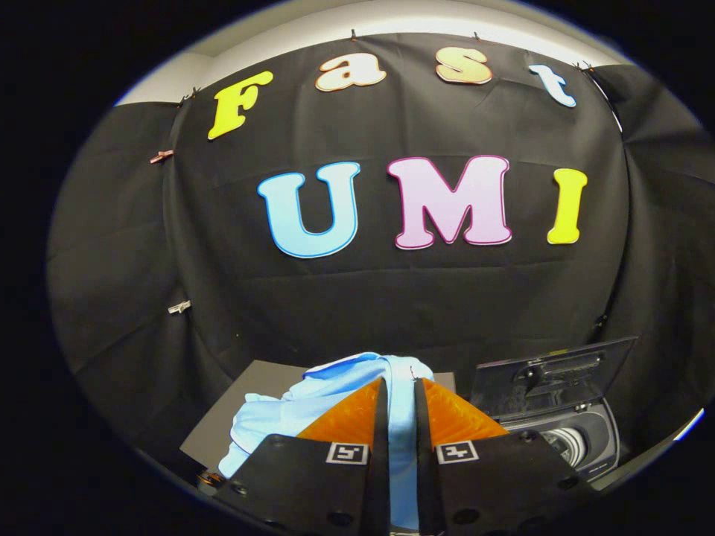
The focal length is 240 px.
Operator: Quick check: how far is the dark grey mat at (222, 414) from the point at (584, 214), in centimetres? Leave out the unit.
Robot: 120.3
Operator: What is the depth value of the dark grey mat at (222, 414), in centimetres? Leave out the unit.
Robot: 30.8
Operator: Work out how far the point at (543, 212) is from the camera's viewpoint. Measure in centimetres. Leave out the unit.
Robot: 60.3
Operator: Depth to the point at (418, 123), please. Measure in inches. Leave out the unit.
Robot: 23.2
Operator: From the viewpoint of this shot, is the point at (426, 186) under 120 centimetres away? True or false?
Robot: true
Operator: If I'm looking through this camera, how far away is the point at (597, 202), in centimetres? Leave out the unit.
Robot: 53.5
